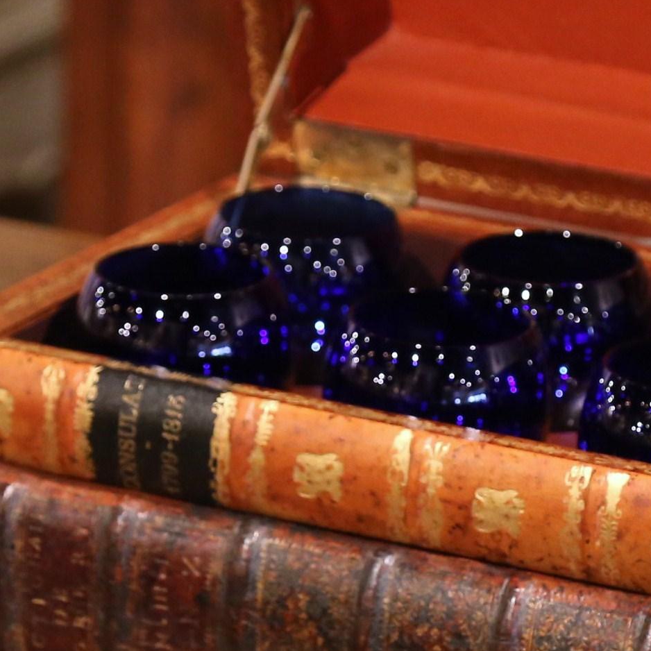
Estimate the camera's range to the blue glass drinking glass near column 439, row 361. No need to be exact. Say it as you would aloud.

forty-four inches

How much distance separates the camera from the thick leather-bound book near column 506, row 649? No need to be exact. Say it as you would aloud.

forty-two inches

real length of the blue glass drinking glass near column 439, row 361? No need to be exact. Say it as you would aloud.

two inches

